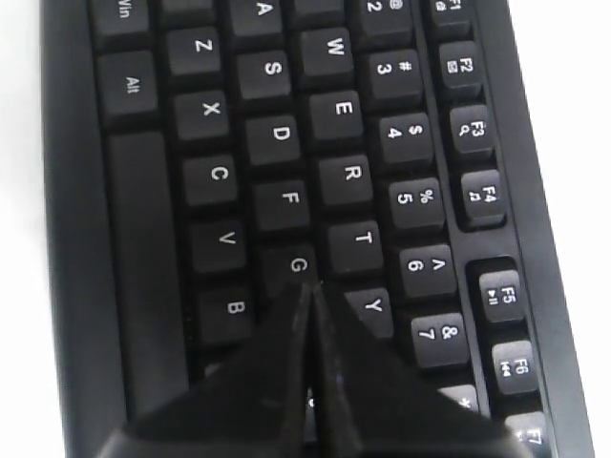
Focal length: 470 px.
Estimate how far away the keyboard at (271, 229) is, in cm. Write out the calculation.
Real size ≈ 14.3 cm
Endpoints: (49, 229), (550, 229)
Size in pixels = 550 − 49 = 501 px
Depth = focal length × real size / size in pixels = 470 × 14.3 / 501 = 13.4 cm
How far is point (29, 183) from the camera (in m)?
0.15
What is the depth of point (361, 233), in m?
0.13
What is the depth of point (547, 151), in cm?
16.0
